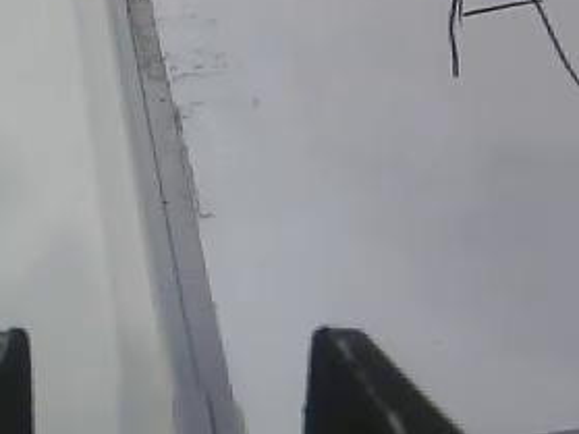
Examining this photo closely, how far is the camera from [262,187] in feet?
1.260

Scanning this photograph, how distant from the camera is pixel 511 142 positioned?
1.335ft

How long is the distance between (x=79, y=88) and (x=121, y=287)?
98mm

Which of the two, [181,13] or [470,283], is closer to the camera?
[470,283]

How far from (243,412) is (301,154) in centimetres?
10.7

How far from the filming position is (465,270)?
0.372m

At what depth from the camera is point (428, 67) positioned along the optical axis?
1.396 ft

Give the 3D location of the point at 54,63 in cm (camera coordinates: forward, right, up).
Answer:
(42.1, -9.9, 6.5)

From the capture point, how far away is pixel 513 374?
1.152 ft

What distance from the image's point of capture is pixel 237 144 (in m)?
0.394

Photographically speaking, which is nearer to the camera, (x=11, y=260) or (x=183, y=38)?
(x=11, y=260)

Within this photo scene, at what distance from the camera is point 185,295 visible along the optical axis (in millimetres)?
356

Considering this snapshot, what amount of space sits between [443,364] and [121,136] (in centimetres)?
14.9

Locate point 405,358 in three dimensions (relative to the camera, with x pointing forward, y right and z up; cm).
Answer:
(35.0, 3.7, -4.6)

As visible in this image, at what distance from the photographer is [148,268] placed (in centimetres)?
36.7

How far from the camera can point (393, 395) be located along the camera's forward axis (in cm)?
10.2

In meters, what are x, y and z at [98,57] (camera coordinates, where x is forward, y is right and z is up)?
(0.424, -0.080, 0.068)

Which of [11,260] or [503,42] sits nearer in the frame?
[11,260]

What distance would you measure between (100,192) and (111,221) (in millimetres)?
14
